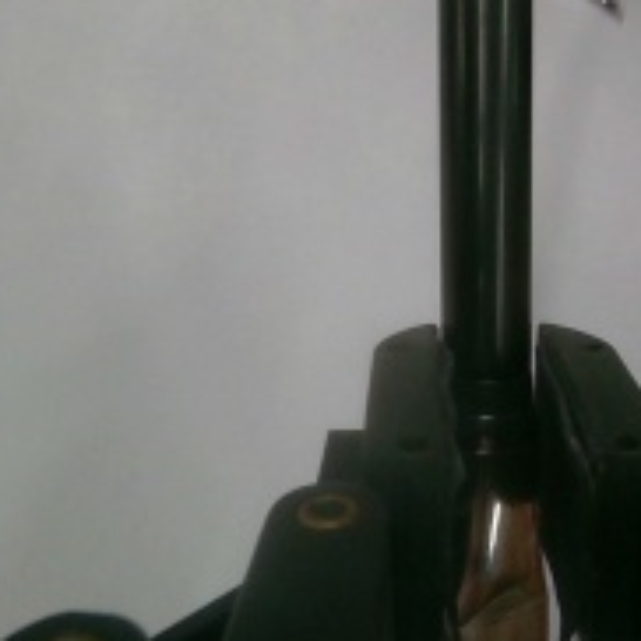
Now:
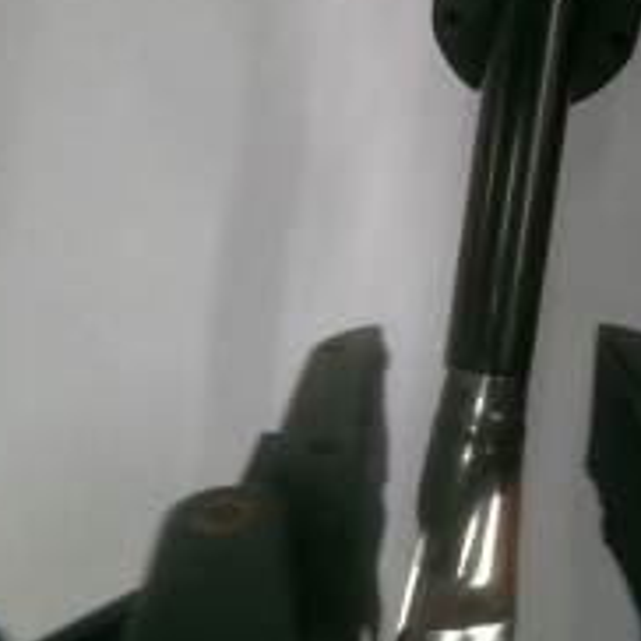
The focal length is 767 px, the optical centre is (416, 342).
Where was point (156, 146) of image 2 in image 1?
[327, 292]
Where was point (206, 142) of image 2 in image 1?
[365, 297]
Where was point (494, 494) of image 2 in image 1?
moved
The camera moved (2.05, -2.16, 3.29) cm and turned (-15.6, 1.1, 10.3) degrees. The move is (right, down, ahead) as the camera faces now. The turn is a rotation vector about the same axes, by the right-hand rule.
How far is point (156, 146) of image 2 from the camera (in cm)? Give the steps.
Same point in image 1: (327, 292)
Lens distortion: small
Corrected for the turn = (327, 292) rotated by (15.6, -1.1, -10.3) degrees = (279, 93)
Parallax in x = 279 - 156 = 123 px
Pixels from centre = 279 - 416 = -137 px
Depth = (focal length * move right - pixels from centre * move ahead) / parallax = (767 * 2.05 - (-137) * 3.29) / 123 = (1572.35 - (-450.73)) / 123 = 2023.08 / 123 = 16.4 cm
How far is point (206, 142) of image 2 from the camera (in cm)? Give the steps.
Same point in image 1: (365, 297)
Lens distortion: small
Corrected for the turn = (365, 297) rotated by (15.6, -1.1, -10.3) degrees = (320, 92)
Parallax in x = 320 - 206 = 114 px
Pixels from centre = 320 - 416 = -96 px
Depth = (focal length * move right - pixels from centre * move ahead) / parallax = (767 * 2.05 - (-96) * 3.29) / 114 = (1572.35 - (-315.84)) / 114 = 1888.19 / 114 = 16.6 cm
